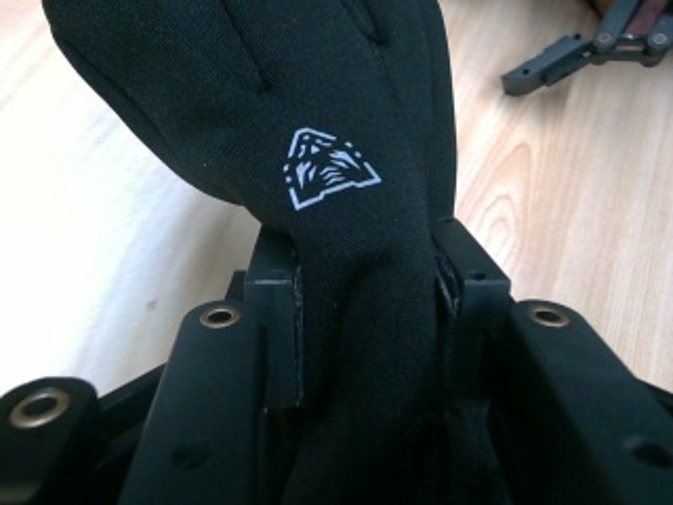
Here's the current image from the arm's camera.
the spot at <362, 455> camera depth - 8.3 centimeters
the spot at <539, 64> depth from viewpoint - 23.8 centimeters
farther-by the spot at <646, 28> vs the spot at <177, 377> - 16.0 centimeters
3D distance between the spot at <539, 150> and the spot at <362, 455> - 22.3 centimeters
